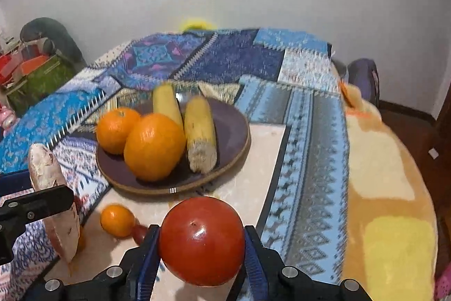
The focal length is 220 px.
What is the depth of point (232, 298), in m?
0.148
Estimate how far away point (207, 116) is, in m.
0.239
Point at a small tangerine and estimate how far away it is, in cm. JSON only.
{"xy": [117, 220], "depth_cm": 17.8}
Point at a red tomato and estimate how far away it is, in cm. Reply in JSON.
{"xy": [202, 241], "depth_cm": 9.5}
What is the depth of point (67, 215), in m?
0.136
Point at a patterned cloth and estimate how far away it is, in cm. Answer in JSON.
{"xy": [310, 157], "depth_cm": 21.9}
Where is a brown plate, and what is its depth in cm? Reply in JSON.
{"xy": [234, 126], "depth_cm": 25.7}
